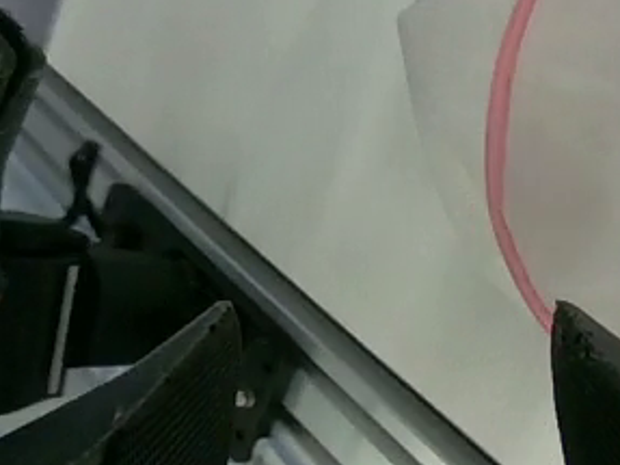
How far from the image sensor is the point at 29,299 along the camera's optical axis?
0.386 meters

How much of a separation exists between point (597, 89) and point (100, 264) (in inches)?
9.96

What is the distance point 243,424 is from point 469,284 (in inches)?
5.75

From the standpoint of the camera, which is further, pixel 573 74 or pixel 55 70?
pixel 55 70

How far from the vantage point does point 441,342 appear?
0.354 m

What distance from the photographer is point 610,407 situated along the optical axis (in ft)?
0.339

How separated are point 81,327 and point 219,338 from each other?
298 millimetres

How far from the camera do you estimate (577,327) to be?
0.129 metres

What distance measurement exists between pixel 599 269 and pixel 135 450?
241mm

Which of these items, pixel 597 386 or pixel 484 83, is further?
pixel 484 83

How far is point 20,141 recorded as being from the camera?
0.662 metres

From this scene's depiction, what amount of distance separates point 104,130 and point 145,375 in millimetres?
485

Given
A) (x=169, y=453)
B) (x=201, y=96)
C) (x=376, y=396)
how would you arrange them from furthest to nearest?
(x=201, y=96)
(x=376, y=396)
(x=169, y=453)

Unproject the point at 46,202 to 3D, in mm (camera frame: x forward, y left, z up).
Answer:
(622, 185, 22)

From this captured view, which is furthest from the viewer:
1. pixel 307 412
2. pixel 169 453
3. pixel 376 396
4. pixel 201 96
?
pixel 201 96

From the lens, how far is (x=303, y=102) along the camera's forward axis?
43.2 centimetres

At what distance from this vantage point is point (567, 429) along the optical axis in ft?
0.438

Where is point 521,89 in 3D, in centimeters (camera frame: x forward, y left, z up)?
(33.2, -8.5, 5.7)

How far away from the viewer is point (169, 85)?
20.68 inches

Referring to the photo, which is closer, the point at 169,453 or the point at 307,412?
the point at 169,453

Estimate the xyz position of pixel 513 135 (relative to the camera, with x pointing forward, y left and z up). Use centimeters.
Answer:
(33.3, -8.2, 3.9)

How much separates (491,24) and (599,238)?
0.104 m

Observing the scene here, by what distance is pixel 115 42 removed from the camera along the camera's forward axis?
0.580 m
